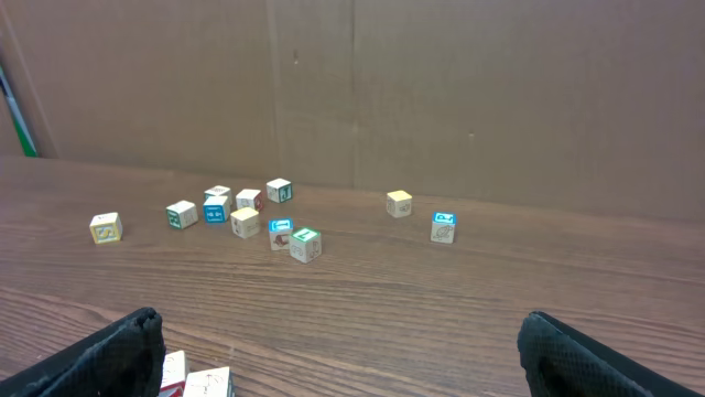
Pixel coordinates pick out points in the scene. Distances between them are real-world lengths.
- Find the distance between the spot at (x=410, y=42) and the spot at (x=301, y=271). Round it. Reply in plain English.
- Taking depth into account, the spot at (x=410, y=42) and the spot at (x=301, y=271) are 37 cm apart.
- Find the distance between the spot at (x=318, y=160) and the spot at (x=225, y=191). Round it. Reply in plain English.
- Taking depth into account, the spot at (x=318, y=160) and the spot at (x=225, y=191) are 18 cm apart.
- Find the distance between the spot at (x=177, y=188) and the spot at (x=192, y=56). Round it. Reply in plain English.
- Taking depth into account, the spot at (x=177, y=188) and the spot at (x=192, y=56) are 25 cm apart.
- Which is the far one, the spot at (x=683, y=55) or the spot at (x=192, y=56)? Reply in plain English.
- When the spot at (x=683, y=55) and the spot at (x=192, y=56) are compared by camera distance, the farther is the spot at (x=192, y=56).
- Depth estimate for the spot at (x=318, y=160), please. Round it. Reply in plain English.
- Along the camera's viewing axis, the spot at (x=318, y=160) is 66 cm out.
- Looking from the camera, how much further away is the spot at (x=225, y=191) than the spot at (x=301, y=271)? Round it. Reply in plain English.
- The offset in depth of the spot at (x=225, y=191) relative to the spot at (x=301, y=271) is 15 cm.
- For the spot at (x=177, y=188) and the spot at (x=410, y=42), which is farther from the camera? Reply in plain English.
- Ranking the spot at (x=177, y=188) and the spot at (x=410, y=42) by depth, the farther comes out as the spot at (x=177, y=188).
